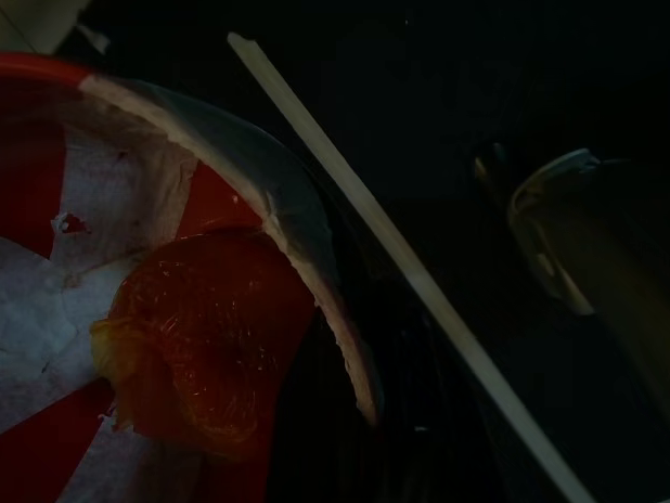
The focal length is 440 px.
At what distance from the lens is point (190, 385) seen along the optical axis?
111mm

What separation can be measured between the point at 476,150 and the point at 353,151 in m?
0.163

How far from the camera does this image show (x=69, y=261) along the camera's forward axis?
5.06 inches

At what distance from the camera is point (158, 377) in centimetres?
11.5

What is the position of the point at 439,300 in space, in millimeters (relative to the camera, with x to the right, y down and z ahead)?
(149, 70, 627)

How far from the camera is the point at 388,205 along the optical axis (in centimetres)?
61.4

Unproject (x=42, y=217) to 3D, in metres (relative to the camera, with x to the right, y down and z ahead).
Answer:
(-0.079, -0.009, 0.118)

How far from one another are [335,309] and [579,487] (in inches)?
30.62

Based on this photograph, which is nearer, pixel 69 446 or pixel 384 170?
pixel 69 446

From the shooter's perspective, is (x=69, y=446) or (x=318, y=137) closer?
(x=69, y=446)

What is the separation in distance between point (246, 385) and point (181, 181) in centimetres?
5.6

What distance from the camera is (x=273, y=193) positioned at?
0.215 feet

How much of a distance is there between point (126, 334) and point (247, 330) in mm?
34

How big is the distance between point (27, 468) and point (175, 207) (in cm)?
9.1

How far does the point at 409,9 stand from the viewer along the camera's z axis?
552 mm

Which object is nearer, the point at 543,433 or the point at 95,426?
the point at 95,426

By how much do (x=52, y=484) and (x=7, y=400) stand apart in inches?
1.12

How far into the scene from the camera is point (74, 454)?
135 millimetres

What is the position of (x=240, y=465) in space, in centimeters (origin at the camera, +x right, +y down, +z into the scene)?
(-2.6, 6.0, 12.2)

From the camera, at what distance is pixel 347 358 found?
0.205ft

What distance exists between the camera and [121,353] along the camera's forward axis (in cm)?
11.7
